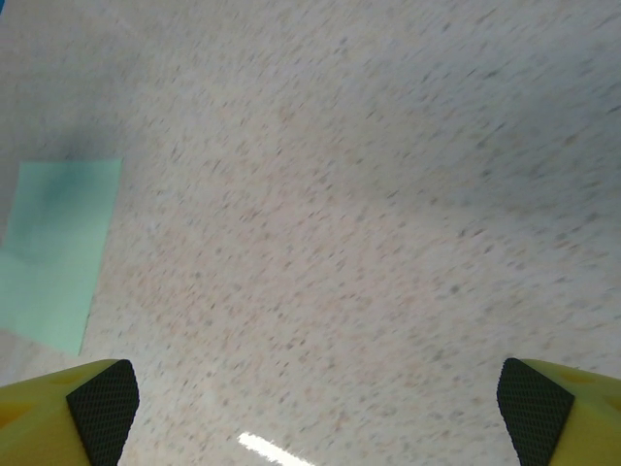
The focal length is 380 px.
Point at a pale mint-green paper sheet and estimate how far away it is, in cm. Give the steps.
Position in the image: (63, 204)
Edges: (31, 338), (72, 162)
Span in the image = sqrt((72 - 31)^2 + (338 - 162)^2) = 181 px
Physical span: about 18.7 cm
Depth = focal length * physical span / span in the image = 380 * 18.7 / 181 = 39.3 cm
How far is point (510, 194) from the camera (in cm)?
20.6
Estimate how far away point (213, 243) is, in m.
0.296
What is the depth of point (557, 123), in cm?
20.2
